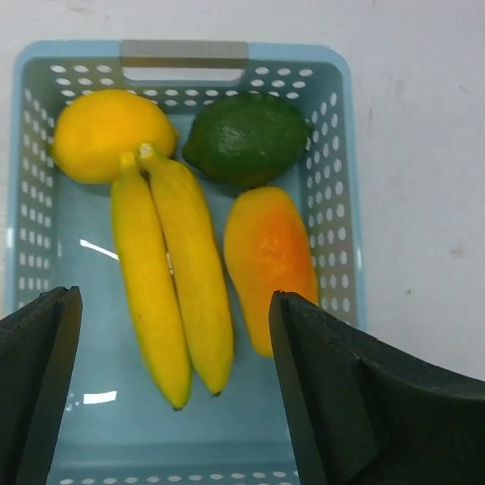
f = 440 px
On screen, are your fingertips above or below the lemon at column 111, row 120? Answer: below
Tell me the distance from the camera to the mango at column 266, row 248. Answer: 29.6 centimeters
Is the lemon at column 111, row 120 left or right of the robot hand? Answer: left
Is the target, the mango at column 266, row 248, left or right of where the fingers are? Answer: right
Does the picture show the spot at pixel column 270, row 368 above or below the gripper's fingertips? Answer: below
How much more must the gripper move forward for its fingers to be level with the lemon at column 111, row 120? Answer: 16.3 centimeters
